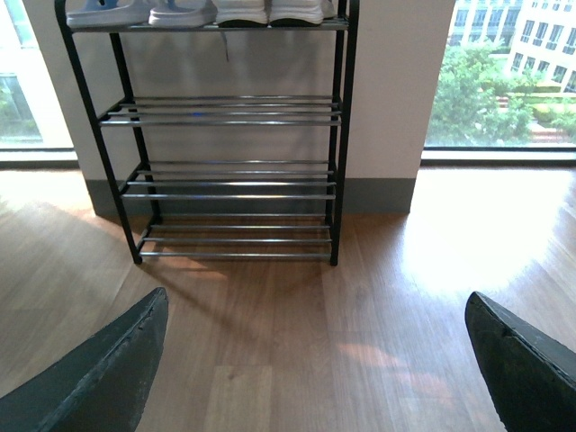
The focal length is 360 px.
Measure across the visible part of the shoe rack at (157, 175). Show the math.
True size: about 52.4 cm
Opposite edges: (93, 132), (348, 132)
Size in pixels = 348 - 93 = 255 px
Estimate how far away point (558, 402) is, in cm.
6.8
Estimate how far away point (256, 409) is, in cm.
58.5
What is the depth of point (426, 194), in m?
1.190
